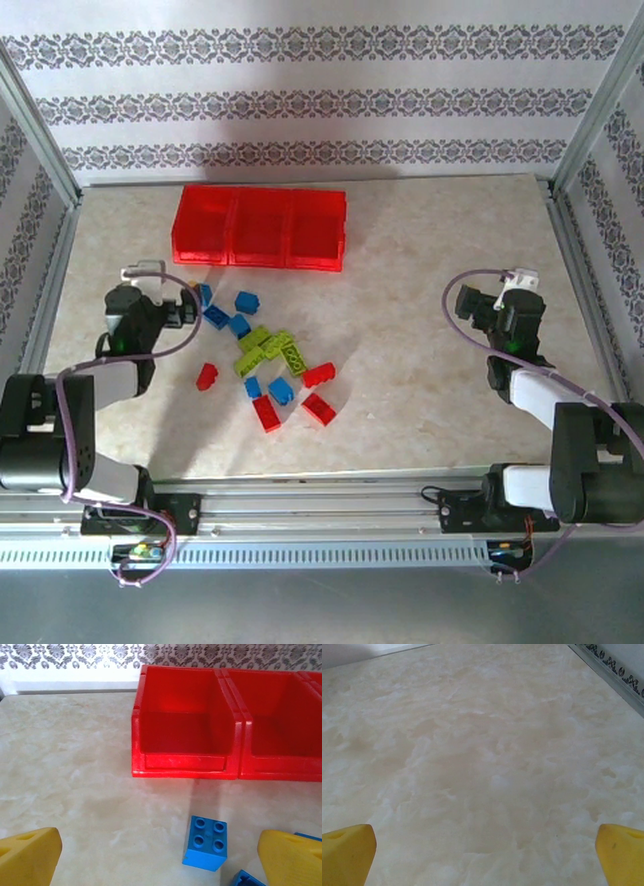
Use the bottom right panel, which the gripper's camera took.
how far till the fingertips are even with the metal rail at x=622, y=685 12.4 inches
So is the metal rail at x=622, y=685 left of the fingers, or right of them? Right
